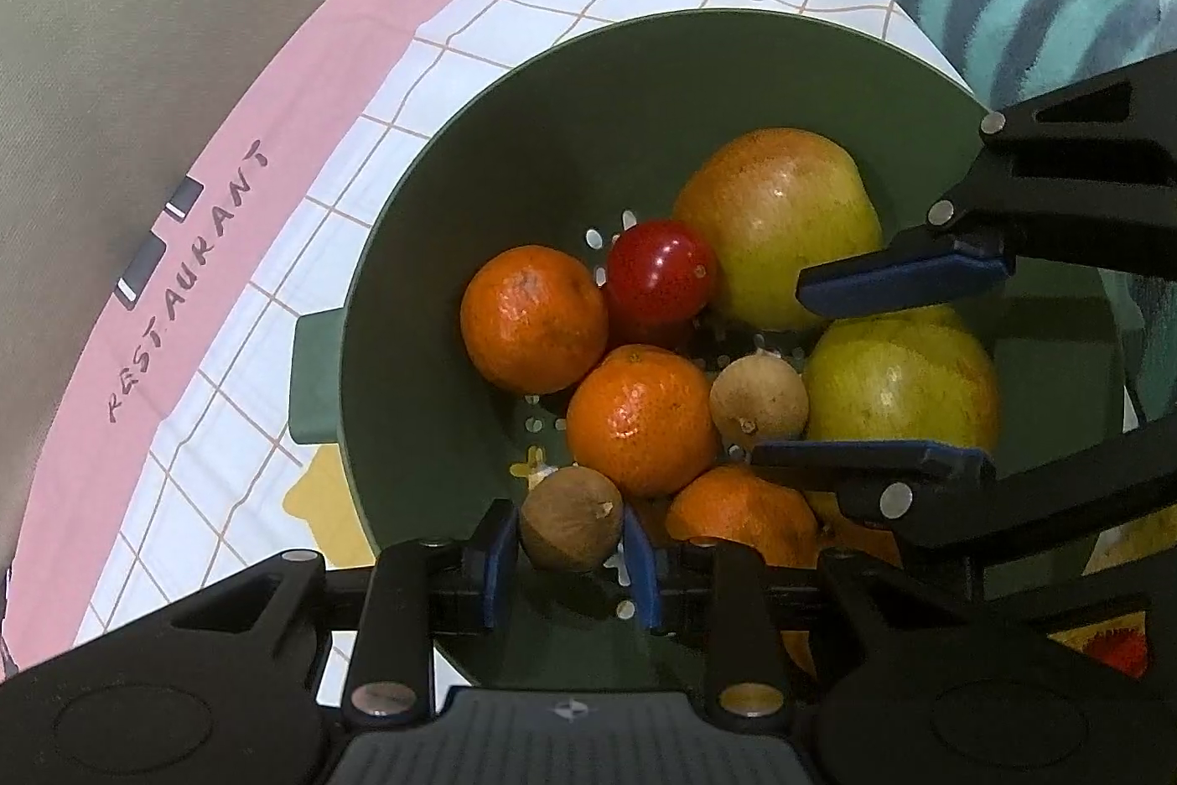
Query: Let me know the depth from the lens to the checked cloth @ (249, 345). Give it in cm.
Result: 25.0 centimetres
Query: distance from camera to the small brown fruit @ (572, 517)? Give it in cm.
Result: 14.7 centimetres
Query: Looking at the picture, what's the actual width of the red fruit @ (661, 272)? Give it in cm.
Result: 3.1 centimetres
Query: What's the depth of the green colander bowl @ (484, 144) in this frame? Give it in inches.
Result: 6.4 inches
